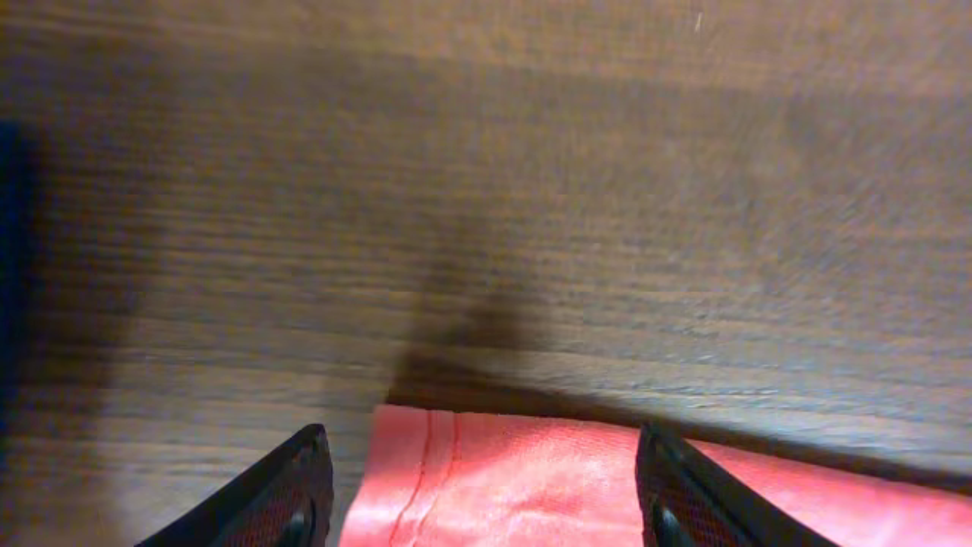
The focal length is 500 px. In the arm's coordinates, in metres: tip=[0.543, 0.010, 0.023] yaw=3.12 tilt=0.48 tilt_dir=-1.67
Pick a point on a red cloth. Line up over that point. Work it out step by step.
Red cloth: pixel (483, 479)
Going straight down, the gripper lands at: (479, 418)
Offset right in the picture ≈ 0.000 m
Offset up in the picture ≈ -0.014 m
Picture right, in the arm's axes = (cos(yaw), sin(yaw)) = (cos(3.12), sin(3.12)) = (-1.000, 0.022)
Picture up, in the arm's axes = (-sin(yaw), cos(yaw)) = (-0.022, -1.000)
Move = offset right × picture right + offset up × picture up = 0.000 × (-1.000, 0.022) + (-0.014) × (-0.022, -1.000) = (0.000, 0.014) m
Goal = tip + move = (0.543, 0.010) + (0.000, 0.014) = (0.543, 0.024) m
Distance to move = √(0.000² + 0.014²) = 0.014 m
Lined up to begin with (within 0.02 m)? 0.014 < 0.02, so yes
